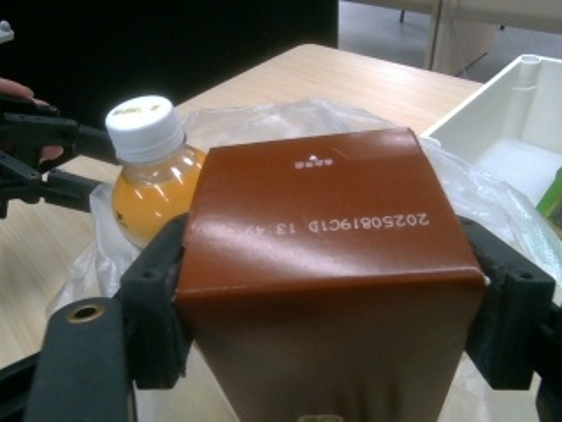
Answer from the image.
The carton seen at <325, 229> sits 8 centimetres from the camera.
From the viewpoint of this photo, the surface at <136, 102> is 17 centimetres away.
Relative to the camera, the bottle seen at <146, 166> sits at a depth of 17 centimetres.
The surface at <139, 208> is at a depth of 18 centimetres.
The distance between the lens and the surface at <266, 343> is 8 centimetres.
The photo places the surface at <67, 25> at a depth of 106 centimetres.
The surface at <367, 257> lies at roughly 7 centimetres from the camera.
